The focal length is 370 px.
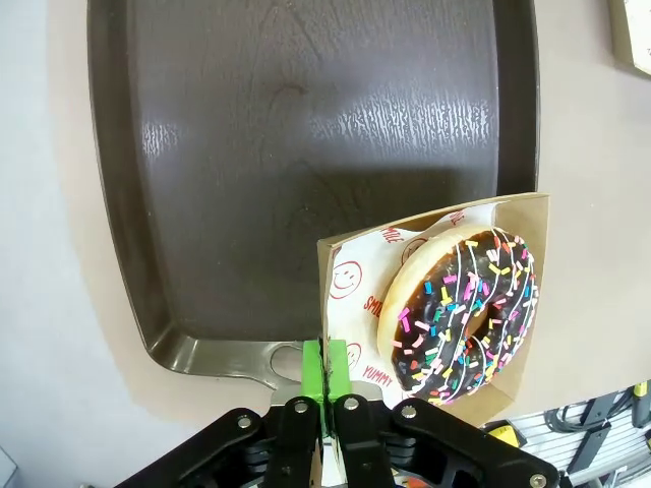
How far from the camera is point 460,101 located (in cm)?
21.2

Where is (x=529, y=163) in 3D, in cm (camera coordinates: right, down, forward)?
(13.0, -5.4, 20.4)

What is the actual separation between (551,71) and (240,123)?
21.8 centimetres

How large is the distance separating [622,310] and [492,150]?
0.217 m

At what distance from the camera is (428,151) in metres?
0.226

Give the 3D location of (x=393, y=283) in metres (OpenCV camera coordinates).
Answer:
(0.028, 0.014, 0.149)

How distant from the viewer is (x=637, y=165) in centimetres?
21.7

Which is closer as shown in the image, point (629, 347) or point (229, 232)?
point (229, 232)

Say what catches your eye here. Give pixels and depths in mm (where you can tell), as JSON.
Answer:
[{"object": "sprinkled donut", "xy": [458, 316], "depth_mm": 152}, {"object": "paper-lined box", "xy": [427, 218]}]

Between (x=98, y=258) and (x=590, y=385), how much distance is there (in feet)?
1.626

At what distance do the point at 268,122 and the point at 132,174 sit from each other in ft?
0.342

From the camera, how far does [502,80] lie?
204 mm

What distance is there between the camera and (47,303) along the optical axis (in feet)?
0.953

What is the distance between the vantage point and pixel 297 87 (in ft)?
0.704

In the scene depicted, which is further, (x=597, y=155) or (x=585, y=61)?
(x=597, y=155)

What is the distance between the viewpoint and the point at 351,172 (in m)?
0.233

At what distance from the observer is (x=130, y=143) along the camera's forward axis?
0.744 ft

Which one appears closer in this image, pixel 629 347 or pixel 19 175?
pixel 19 175
